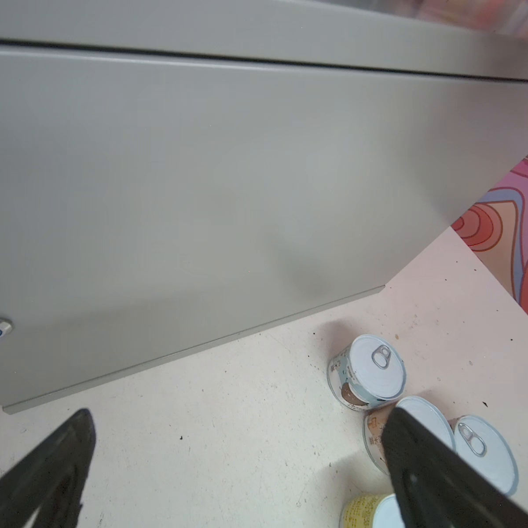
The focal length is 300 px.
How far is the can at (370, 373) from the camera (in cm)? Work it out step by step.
True size: about 9.4 cm
Opposite edges: (339, 401), (396, 351)
Size in pixels = sqrt((396 - 339)^2 + (401 - 351)^2) = 76 px
Distance from the camera = focal length * true size / size in pixels = 300 * 9.4 / 76 = 37.1 cm
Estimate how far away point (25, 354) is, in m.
0.231
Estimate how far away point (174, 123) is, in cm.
12.8
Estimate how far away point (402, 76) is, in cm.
15.7
